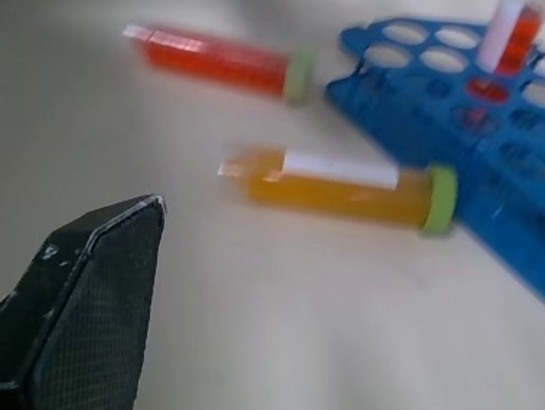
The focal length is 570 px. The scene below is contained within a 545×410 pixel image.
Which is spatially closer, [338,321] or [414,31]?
[338,321]

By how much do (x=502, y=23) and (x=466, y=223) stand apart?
0.389ft

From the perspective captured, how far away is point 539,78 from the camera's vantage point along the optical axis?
0.34 m

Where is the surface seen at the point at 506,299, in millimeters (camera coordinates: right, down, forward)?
(112, 45, 270)

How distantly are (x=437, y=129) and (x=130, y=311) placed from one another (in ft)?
0.80

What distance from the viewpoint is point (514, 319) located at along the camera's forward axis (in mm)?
262

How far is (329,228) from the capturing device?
28.7cm

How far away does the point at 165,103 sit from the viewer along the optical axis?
344 mm

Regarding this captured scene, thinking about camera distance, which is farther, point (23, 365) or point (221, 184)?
point (221, 184)

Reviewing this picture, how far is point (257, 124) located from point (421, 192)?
0.11 meters

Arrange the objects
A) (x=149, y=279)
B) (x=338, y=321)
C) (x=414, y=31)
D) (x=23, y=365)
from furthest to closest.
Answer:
(x=414, y=31)
(x=338, y=321)
(x=149, y=279)
(x=23, y=365)

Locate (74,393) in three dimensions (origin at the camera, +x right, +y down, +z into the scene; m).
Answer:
(-0.022, 0.021, 0.066)

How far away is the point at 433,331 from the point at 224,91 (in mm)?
195

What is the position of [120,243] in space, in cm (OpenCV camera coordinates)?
(-2.1, 0.5, 8.3)

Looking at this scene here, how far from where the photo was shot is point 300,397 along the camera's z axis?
22.3 cm

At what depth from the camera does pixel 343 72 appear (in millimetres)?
395

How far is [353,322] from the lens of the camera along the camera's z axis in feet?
0.82

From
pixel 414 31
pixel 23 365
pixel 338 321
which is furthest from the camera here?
pixel 414 31

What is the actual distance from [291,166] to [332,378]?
4.09 inches

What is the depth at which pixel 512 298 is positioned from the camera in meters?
0.27

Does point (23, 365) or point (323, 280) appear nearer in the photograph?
point (23, 365)

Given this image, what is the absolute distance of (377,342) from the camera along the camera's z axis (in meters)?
0.24

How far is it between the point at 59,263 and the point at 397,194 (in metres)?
0.23
